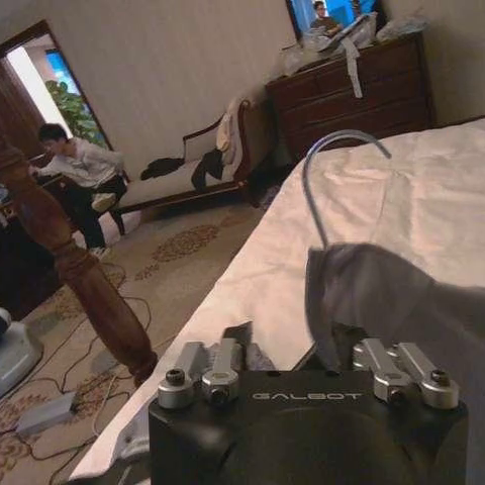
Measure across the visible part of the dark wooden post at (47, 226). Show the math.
Physical span ≈ 8.2 cm
Endpoints: (32, 237), (65, 214)
Span in the image = √((65 − 32)² + (237 − 214)²) = 40 px
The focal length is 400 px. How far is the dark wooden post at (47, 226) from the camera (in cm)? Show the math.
Distance from the camera = focal length × physical span ÷ span in the image = 400 × 8.2 ÷ 40 = 82.0 cm
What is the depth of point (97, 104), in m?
4.20
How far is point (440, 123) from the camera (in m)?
3.31
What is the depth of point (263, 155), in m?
3.41
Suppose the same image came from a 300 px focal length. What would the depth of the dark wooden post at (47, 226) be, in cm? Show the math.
Distance from the camera = focal length × physical span ÷ span in the image = 300 × 8.2 ÷ 40 = 61.5 cm
